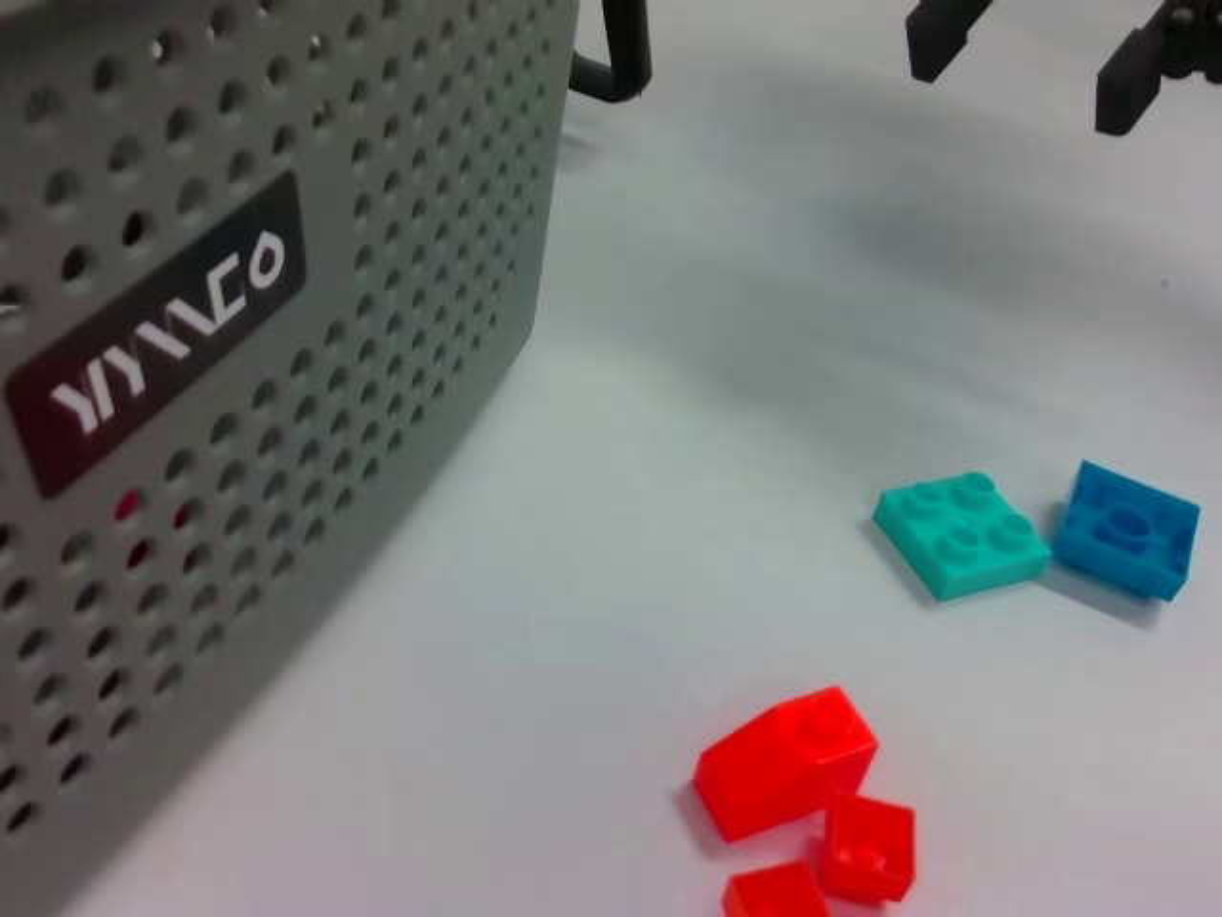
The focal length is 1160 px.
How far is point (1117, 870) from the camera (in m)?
0.24
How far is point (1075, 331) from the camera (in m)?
0.39
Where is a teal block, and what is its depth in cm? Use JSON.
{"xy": [963, 532], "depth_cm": 29.1}
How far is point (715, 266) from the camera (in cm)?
39.1
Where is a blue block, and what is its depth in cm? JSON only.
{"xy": [1131, 528], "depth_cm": 30.3}
